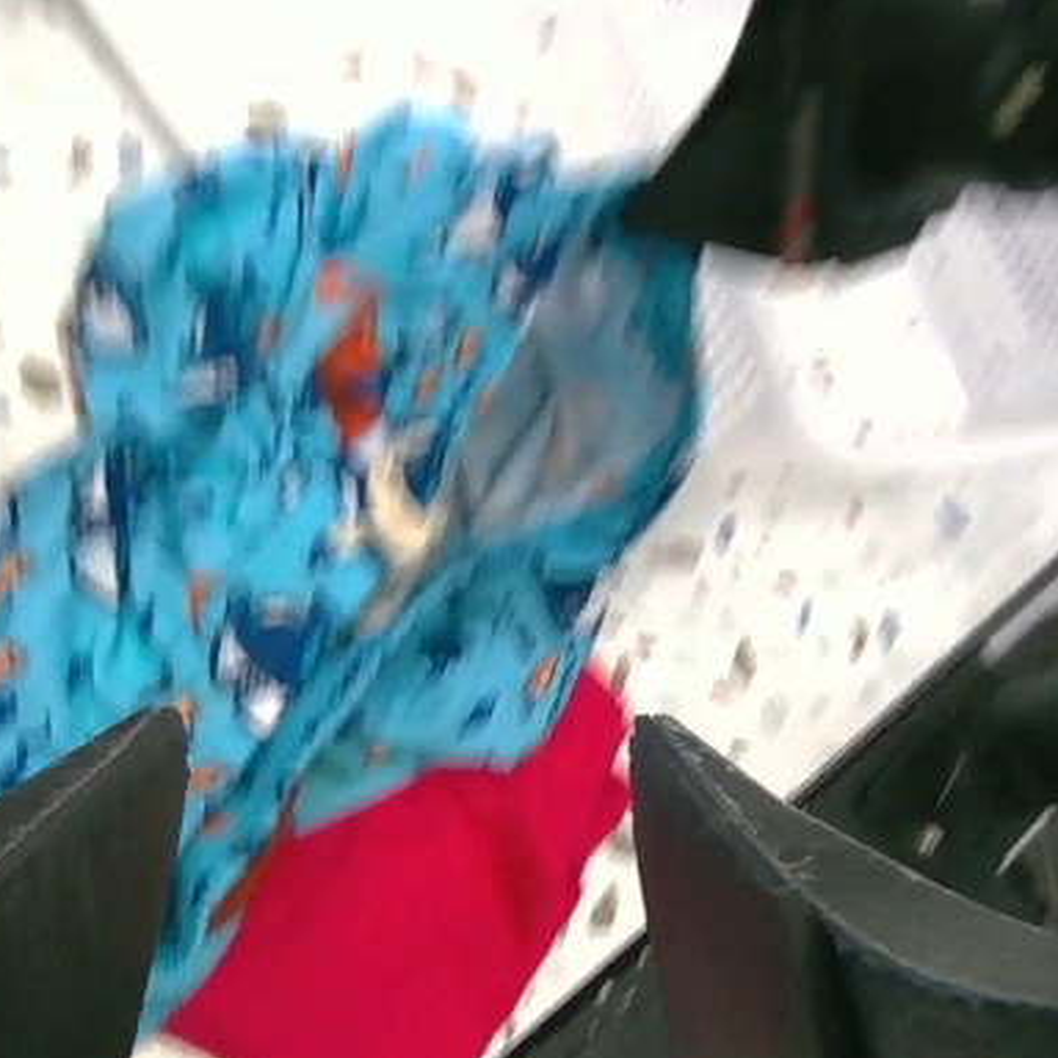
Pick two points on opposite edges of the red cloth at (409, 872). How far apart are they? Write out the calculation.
Actual size ~ 10.2 cm
Edges: (328, 825), (548, 952)
Size in pixels = sqrt((548 - 328)**2 + (952 - 825)**2) = 254 px
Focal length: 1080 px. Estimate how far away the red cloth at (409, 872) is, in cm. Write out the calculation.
Distance = focal length * actual size / size in pixels = 1080 * 10.2 / 254 = 43.4 cm
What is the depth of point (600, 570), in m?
0.405
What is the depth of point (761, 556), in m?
0.541
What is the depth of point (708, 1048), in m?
0.095
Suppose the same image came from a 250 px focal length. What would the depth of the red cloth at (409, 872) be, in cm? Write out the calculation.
Distance = focal length * actual size / size in pixels = 250 * 10.2 / 254 = 10.0 cm
